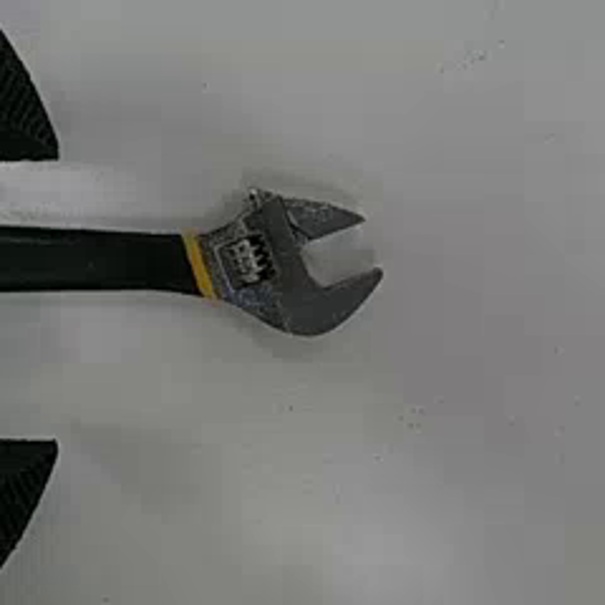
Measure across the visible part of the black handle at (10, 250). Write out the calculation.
Real size ≈ 2.2 cm
Edge pixels: (10, 228), (10, 291)
Size in the image = 291 - 228 = 63 px
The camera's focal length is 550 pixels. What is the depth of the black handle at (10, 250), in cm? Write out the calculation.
Depth = focal length * real size / size in the image = 550 * 2.2 / 63 = 19.2 cm
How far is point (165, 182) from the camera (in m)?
0.192
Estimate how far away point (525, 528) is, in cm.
21.5
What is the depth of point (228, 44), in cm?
18.5
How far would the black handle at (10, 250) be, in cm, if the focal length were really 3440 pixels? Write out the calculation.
Depth = focal length * real size / size in the image = 3440 * 2.2 / 63 = 120.1 cm
